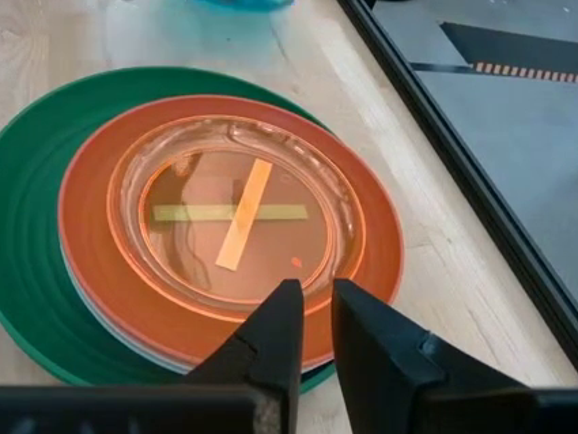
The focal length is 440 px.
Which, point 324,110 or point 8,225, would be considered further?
point 324,110

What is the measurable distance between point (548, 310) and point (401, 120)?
0.730 ft

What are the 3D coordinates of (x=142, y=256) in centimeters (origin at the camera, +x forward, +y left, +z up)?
(23.3, 7.9, -2.1)

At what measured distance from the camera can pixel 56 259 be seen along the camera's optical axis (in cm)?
24.8

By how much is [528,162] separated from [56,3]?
2021mm

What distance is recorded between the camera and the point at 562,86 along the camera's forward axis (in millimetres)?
2507

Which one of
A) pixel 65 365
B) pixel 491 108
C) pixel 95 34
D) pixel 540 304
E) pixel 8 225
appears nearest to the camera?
pixel 65 365

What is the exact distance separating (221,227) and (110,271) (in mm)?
78

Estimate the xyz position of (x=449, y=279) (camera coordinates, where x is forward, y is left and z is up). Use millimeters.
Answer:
(351, -125, -49)

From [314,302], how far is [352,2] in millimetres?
457

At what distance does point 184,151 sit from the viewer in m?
0.293

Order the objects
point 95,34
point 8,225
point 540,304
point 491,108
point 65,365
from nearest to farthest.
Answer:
point 65,365 < point 8,225 < point 540,304 < point 95,34 < point 491,108

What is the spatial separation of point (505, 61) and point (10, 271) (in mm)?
2761

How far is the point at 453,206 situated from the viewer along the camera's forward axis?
402 mm

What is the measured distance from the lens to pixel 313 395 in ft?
0.867

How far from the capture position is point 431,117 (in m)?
0.450

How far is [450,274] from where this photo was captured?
1.165 feet

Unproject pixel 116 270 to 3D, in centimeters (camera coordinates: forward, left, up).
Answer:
(21.7, 8.7, -2.7)

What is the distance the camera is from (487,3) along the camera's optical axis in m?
2.917

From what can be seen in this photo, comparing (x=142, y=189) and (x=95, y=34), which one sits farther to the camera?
(x=95, y=34)

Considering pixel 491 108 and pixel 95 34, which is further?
pixel 491 108

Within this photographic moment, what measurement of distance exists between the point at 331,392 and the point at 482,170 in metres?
0.257

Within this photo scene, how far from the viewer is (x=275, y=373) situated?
0.202 feet
